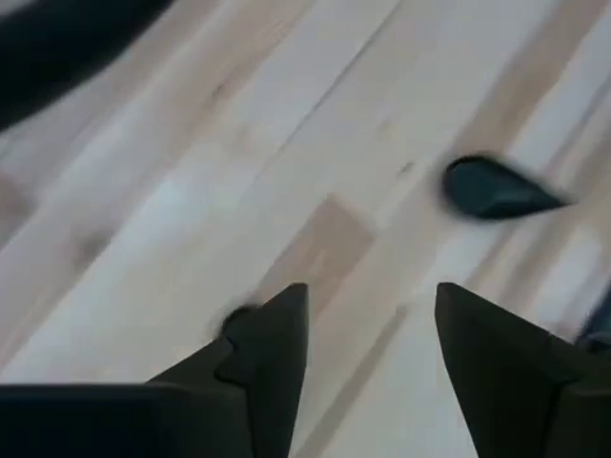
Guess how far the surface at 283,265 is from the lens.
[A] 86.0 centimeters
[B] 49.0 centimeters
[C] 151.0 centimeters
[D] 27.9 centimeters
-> D
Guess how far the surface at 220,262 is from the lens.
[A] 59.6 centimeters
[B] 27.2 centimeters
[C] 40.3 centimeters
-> B
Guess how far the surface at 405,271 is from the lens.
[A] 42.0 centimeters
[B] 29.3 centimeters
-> B
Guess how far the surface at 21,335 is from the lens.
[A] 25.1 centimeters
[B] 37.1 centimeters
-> A
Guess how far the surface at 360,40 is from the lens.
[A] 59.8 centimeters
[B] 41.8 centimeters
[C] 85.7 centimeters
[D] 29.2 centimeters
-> D
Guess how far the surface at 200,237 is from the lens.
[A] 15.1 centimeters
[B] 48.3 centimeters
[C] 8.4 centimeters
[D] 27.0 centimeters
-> D
